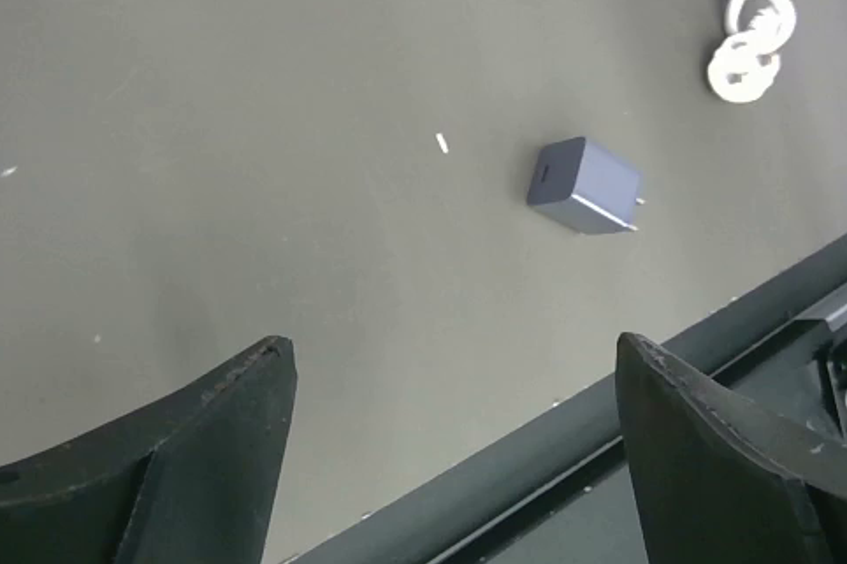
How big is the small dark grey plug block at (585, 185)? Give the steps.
Physical size ≈ 4.4 cm
Edge pixels: (535, 169), (638, 203)
Apparent size = √((638 − 535)² + (203 − 169)²) = 108 px
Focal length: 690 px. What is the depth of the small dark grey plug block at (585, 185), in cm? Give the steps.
Distance = focal length × physical size / apparent size = 690 × 4.4 / 108 = 28.1 cm
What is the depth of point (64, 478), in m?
0.073
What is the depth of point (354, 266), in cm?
24.0
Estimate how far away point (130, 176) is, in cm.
20.2
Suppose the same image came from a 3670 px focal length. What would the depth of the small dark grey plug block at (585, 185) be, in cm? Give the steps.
Distance = focal length × physical size / apparent size = 3670 × 4.4 / 108 = 149.5 cm
